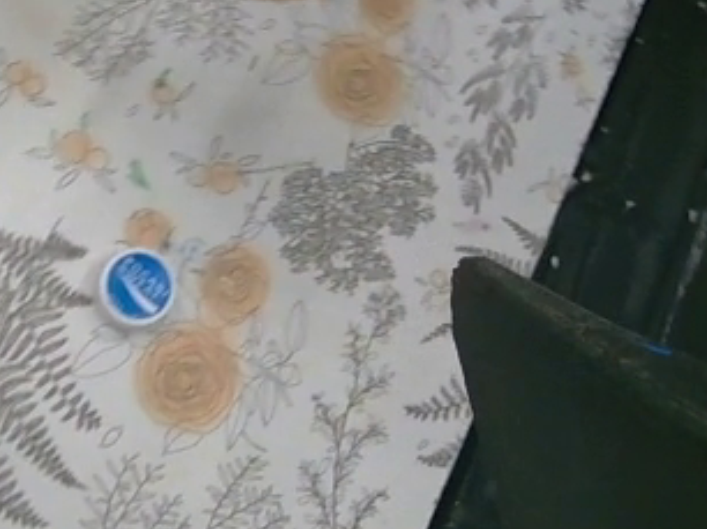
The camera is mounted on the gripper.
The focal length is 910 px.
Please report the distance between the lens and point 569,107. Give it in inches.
17.3 inches

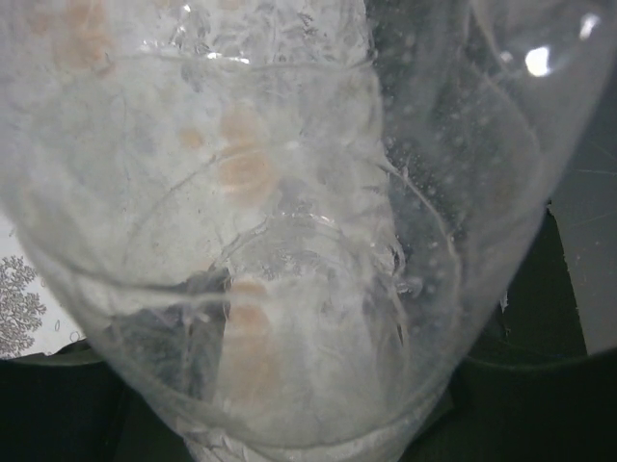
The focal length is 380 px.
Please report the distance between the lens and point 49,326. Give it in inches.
10.3 inches

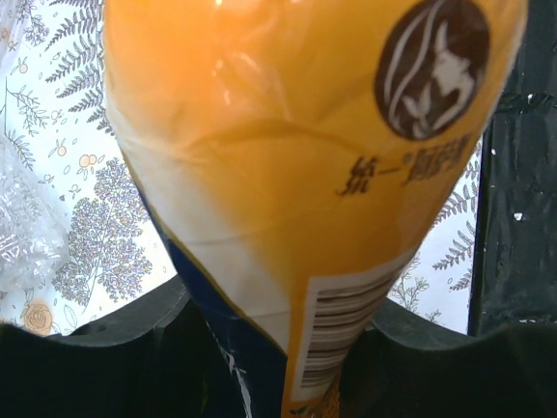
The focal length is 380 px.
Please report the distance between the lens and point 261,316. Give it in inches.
2.4 inches

